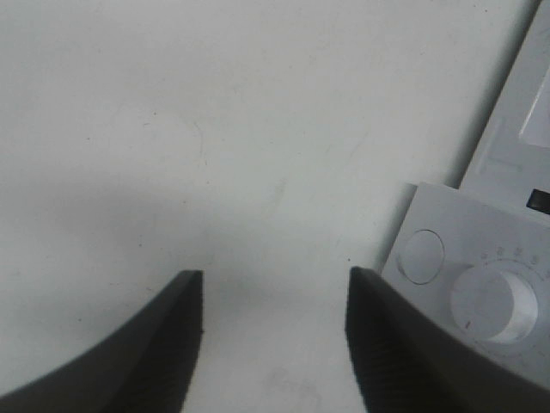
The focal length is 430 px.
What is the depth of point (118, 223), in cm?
25.5
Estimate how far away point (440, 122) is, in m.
0.309
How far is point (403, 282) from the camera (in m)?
0.295
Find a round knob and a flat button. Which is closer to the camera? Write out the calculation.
Round knob: at (491, 303), depth ≈ 21.4 cm
Flat button: at (423, 256), depth ≈ 28.5 cm
Depths: 21.4 < 28.5
Answer: round knob
